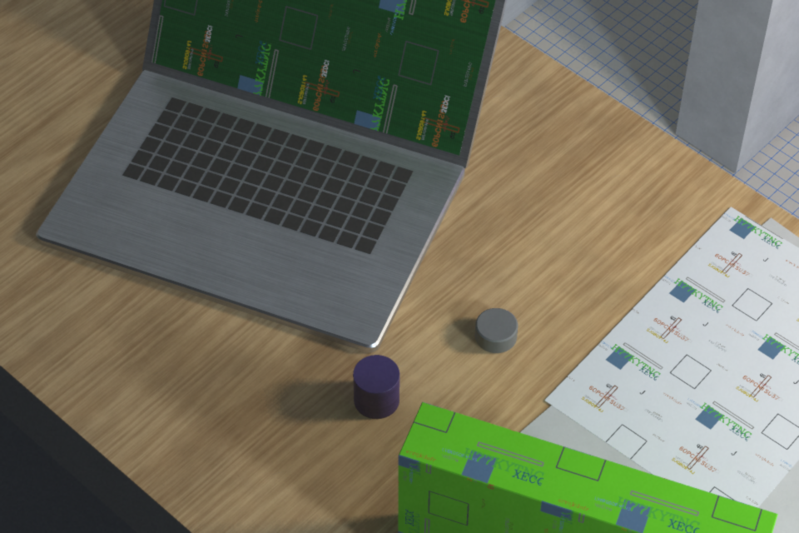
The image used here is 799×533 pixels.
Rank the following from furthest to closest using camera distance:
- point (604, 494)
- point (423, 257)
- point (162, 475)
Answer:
1. point (423, 257)
2. point (162, 475)
3. point (604, 494)

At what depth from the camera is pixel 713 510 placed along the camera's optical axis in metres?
1.49

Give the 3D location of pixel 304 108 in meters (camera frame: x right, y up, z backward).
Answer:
(-0.096, 0.158, -1.944)

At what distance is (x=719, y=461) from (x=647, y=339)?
0.470 feet

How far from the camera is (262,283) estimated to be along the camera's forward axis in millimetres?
1820

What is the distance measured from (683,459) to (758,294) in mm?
202

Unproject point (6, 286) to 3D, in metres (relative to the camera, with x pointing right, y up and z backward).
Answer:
(-0.372, -0.019, -1.833)

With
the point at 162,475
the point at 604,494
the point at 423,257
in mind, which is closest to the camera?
the point at 604,494

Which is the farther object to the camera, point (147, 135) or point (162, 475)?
point (147, 135)

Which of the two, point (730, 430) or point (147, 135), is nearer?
point (730, 430)

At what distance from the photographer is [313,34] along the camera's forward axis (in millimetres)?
1919

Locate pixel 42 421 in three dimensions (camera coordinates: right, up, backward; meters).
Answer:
(-0.198, -0.086, -1.075)

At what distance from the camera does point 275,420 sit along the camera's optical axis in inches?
68.57

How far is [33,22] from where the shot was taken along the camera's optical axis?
6.709 ft

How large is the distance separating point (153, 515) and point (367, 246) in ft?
2.72

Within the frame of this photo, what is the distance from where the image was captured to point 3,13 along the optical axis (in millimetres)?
2053

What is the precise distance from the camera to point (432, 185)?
74.57 inches

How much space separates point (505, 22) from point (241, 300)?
1.23m

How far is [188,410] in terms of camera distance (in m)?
1.75

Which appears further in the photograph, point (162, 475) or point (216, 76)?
point (216, 76)

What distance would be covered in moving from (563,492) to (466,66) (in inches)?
21.06

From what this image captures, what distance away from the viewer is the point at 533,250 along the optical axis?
1.86 m

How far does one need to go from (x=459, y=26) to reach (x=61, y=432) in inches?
35.28
